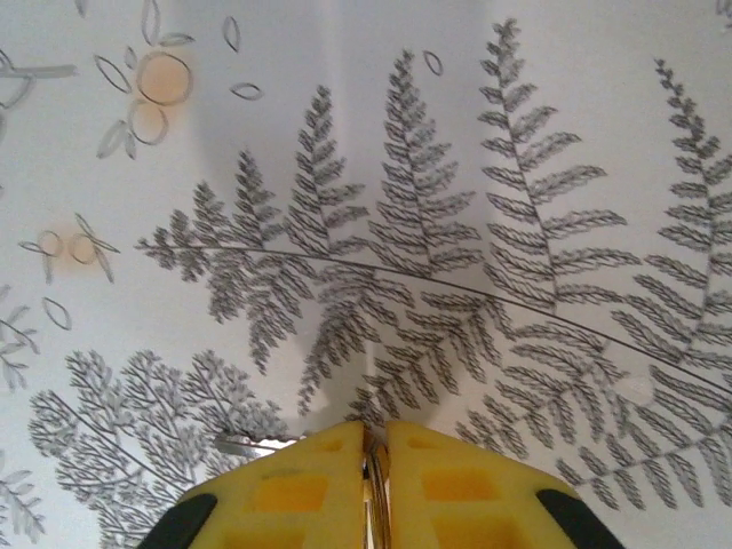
pixel (381, 468) camera depth: 9.2 centimetres
real distance pixel (10, 381) to pixel (293, 422): 7.4 centimetres
closer one (pixel (10, 381), pixel (520, 321)): pixel (520, 321)
depth of pixel (701, 76): 7.9 centimetres
pixel (381, 468) → pixel (701, 76) length: 9.6 centimetres
pixel (293, 422) depth: 9.9 centimetres
depth at pixel (165, 82): 9.7 centimetres
range to pixel (426, 371): 9.2 centimetres
